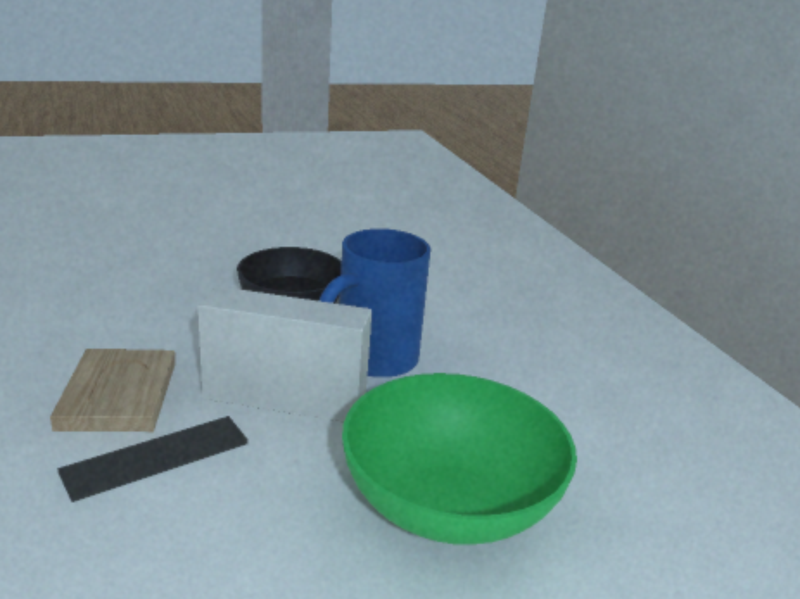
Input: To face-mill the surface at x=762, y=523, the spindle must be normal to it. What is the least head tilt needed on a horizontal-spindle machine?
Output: ~90 degrees
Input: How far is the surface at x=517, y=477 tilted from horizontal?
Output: ~37 degrees
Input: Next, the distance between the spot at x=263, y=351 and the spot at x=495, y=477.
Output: ~17.4 cm
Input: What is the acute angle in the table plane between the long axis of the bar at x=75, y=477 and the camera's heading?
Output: ~52 degrees
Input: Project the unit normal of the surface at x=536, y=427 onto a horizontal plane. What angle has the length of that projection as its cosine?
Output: ~20 degrees
